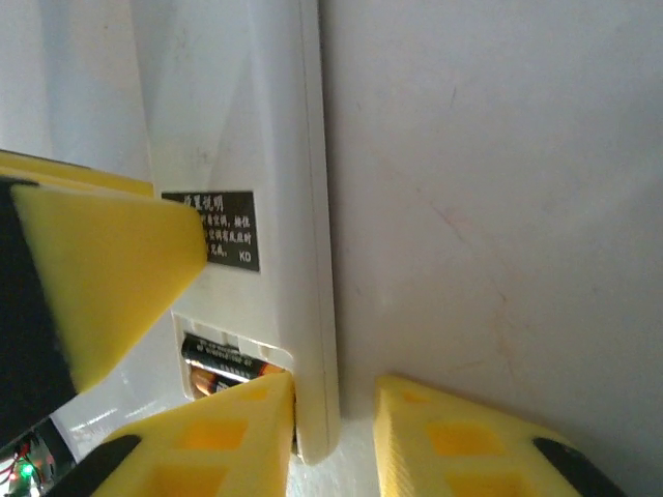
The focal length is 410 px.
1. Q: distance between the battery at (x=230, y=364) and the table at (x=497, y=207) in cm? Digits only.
7.4
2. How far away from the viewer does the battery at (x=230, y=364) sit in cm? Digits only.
10.4
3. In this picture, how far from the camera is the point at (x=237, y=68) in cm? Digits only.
8.0
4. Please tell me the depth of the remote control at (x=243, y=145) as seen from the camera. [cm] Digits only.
8.3
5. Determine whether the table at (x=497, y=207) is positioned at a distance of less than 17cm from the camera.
Yes
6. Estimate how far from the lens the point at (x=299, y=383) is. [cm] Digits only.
8.8
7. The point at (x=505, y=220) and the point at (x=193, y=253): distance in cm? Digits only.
6.5
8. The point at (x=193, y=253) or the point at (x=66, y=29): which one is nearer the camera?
point at (x=193, y=253)
